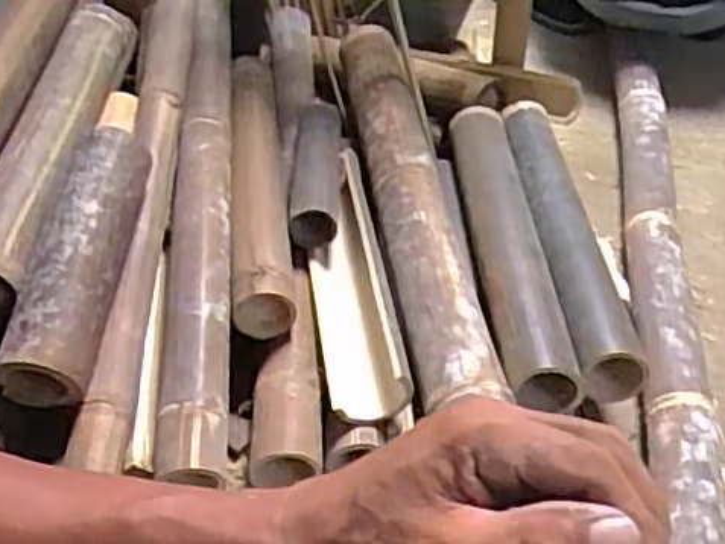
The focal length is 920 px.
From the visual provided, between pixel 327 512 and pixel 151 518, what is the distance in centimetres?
7.3

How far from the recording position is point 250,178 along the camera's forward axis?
3.614 feet

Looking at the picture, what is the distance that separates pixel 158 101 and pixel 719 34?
1.19 m

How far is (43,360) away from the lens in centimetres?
79.4

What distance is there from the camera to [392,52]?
146.2 cm

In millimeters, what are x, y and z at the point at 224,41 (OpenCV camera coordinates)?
(-201, -335, 1349)

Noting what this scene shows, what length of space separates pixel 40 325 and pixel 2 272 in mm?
68

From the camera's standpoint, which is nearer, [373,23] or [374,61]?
[374,61]

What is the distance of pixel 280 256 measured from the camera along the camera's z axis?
100.9 centimetres

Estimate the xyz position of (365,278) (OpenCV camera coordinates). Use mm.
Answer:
(4, 8, 1065)

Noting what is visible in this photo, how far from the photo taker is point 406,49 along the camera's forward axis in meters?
1.46

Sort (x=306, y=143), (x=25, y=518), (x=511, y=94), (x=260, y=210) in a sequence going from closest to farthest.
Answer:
1. (x=25, y=518)
2. (x=260, y=210)
3. (x=306, y=143)
4. (x=511, y=94)

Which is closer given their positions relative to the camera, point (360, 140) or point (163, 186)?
point (163, 186)

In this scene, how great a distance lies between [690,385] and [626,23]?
90.6 centimetres

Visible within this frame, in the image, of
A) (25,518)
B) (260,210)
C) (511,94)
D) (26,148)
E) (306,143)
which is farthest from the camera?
(511,94)

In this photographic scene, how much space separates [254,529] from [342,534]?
0.135 feet

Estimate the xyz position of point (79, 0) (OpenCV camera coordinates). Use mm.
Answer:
(-340, -326, 1118)

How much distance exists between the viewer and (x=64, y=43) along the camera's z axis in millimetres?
1076

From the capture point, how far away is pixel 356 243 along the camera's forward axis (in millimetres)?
1080

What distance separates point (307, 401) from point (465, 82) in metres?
0.64

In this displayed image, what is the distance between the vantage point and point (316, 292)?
1086 mm

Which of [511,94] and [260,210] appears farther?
[511,94]

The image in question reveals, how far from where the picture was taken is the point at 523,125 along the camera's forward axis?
4.157 ft
